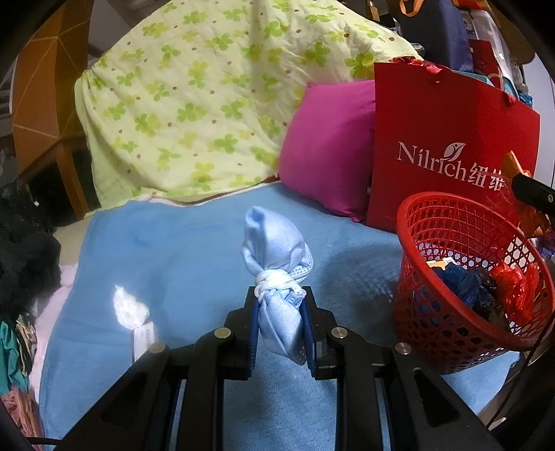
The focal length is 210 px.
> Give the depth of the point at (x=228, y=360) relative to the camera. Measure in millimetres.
approx. 67 millimetres
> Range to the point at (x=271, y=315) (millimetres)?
approx. 95 millimetres
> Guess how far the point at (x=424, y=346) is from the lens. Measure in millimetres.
approx. 150 millimetres
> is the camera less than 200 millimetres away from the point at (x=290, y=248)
yes
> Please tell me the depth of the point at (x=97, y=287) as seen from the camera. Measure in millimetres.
approx. 355 millimetres
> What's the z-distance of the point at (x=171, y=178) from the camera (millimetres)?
approx. 715 millimetres
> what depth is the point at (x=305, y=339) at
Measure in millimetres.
approx. 90 millimetres
